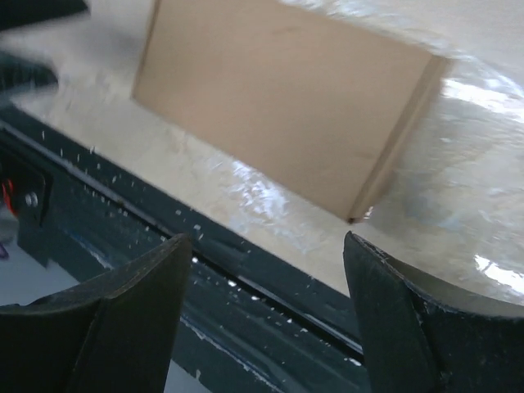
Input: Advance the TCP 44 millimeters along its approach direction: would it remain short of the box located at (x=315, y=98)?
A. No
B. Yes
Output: B
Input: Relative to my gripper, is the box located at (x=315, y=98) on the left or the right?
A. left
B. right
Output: B
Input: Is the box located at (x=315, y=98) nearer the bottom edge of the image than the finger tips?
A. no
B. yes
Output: A
